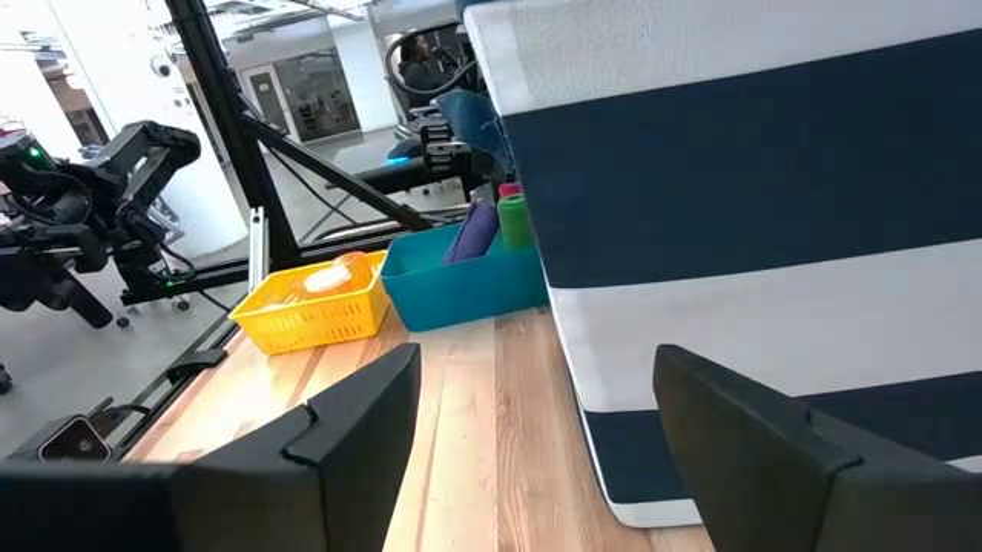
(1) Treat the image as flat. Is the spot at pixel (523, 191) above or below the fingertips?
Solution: above
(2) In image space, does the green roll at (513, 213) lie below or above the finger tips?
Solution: above
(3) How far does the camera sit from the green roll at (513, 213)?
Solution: 47.5cm
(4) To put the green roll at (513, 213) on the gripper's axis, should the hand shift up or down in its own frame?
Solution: down
